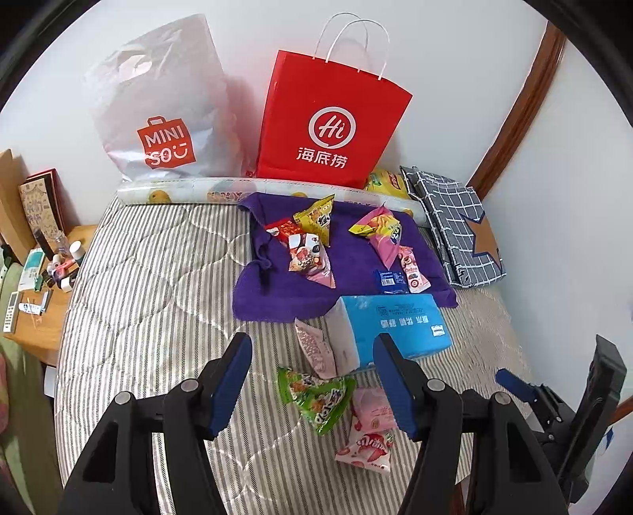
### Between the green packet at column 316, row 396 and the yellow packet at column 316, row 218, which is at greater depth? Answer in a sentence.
Between the green packet at column 316, row 396 and the yellow packet at column 316, row 218, the greater distance from the camera belongs to the yellow packet.

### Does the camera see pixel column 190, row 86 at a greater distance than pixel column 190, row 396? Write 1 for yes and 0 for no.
1

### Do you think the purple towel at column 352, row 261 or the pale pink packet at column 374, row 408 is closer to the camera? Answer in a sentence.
Looking at the purple towel at column 352, row 261 and the pale pink packet at column 374, row 408, the camera sits closer to the pale pink packet.

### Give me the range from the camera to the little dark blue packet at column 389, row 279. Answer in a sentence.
The little dark blue packet at column 389, row 279 has a depth from the camera of 0.379 meters.

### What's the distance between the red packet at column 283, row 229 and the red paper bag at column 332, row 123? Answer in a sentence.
From the red packet at column 283, row 229 to the red paper bag at column 332, row 123 it is 0.211 meters.

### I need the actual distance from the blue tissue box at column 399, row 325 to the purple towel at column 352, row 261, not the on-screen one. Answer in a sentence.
Measured point to point, the blue tissue box at column 399, row 325 and the purple towel at column 352, row 261 are 0.151 meters apart.

